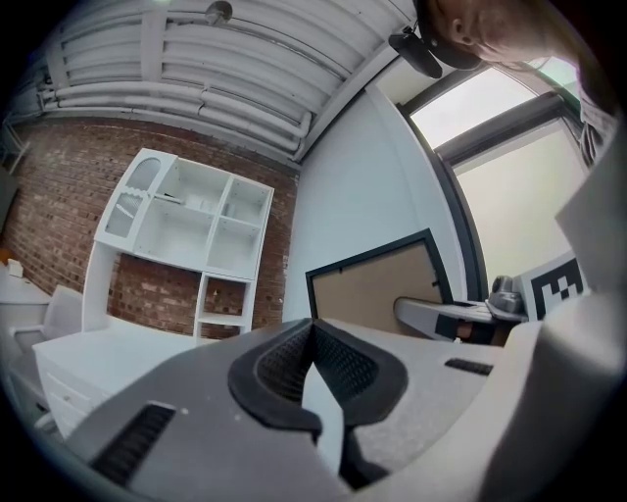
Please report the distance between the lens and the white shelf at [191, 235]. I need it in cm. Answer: Roughly 84.7 centimetres from the viewpoint.
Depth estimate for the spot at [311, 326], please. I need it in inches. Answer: That's 3.8 inches.
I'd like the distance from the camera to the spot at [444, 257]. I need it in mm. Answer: It's 338 millimetres away.
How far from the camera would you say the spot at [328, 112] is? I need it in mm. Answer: It's about 1137 millimetres away.
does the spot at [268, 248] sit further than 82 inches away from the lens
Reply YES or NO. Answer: NO
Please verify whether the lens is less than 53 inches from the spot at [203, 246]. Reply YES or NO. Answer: YES
